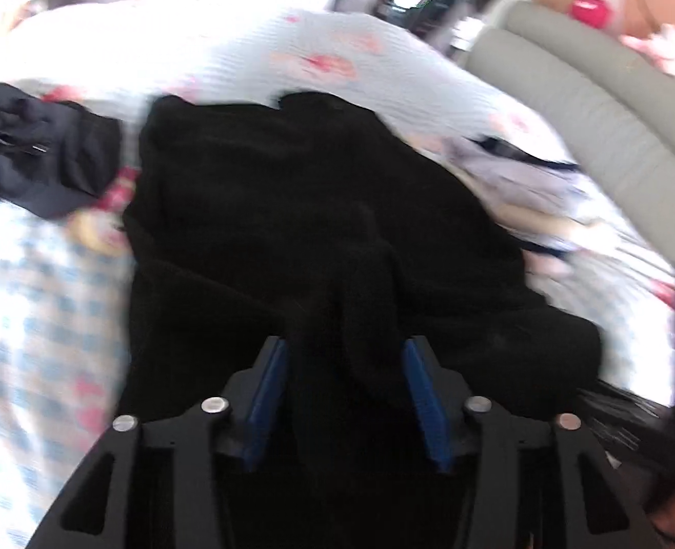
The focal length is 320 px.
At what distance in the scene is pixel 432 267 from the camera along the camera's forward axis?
0.276 m

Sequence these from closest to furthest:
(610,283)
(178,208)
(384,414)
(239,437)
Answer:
(239,437), (384,414), (178,208), (610,283)

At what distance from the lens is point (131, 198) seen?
0.234 meters

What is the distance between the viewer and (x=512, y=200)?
364mm

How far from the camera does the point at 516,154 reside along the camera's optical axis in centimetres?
37.0

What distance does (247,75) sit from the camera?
0.483 meters

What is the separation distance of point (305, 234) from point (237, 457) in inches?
8.82

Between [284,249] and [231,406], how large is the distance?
0.614ft

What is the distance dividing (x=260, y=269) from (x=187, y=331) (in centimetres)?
8.2

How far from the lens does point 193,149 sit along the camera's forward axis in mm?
303

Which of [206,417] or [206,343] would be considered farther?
[206,343]

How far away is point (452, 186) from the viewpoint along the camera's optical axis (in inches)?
13.42

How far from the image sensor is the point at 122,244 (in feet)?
0.716

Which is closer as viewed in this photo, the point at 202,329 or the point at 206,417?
the point at 206,417

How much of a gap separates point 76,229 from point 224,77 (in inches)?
15.82

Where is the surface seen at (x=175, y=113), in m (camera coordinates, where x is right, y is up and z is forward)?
(-0.213, 0.207, 0.332)

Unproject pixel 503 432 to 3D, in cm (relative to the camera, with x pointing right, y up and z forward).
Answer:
(4.1, -4.0, 6.4)

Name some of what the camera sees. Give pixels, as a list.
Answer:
- grey padded headboard (608, 128)
- blue-checked blanket (23, 302)
